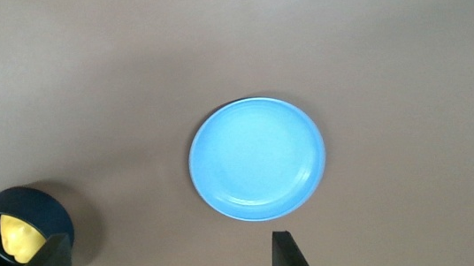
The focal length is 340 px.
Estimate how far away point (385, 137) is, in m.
0.515
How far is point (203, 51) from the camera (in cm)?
49.1
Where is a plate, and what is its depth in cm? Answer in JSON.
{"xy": [257, 162], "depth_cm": 52.0}
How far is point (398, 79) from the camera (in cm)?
49.3
